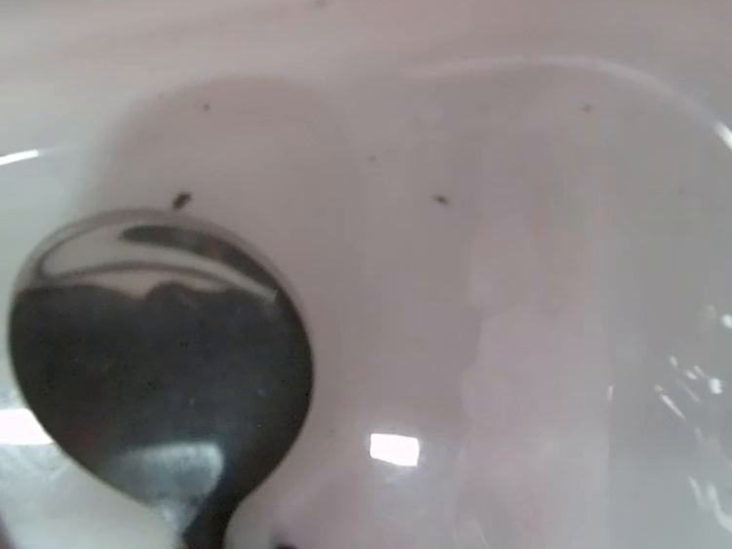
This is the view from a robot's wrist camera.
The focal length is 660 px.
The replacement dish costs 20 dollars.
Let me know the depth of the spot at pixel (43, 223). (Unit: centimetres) Approximately 7.2 cm
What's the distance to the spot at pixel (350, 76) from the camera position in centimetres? Approximately 7.4 cm
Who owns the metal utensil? The photo can't tell me who owns it.
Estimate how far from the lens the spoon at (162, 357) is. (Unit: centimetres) Approximately 7.9 cm
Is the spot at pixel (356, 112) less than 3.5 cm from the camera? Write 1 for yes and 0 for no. 0
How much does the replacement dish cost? The replacement dish costs 20 dollars.
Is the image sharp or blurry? Blurry
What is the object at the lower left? A shiny metal spoon
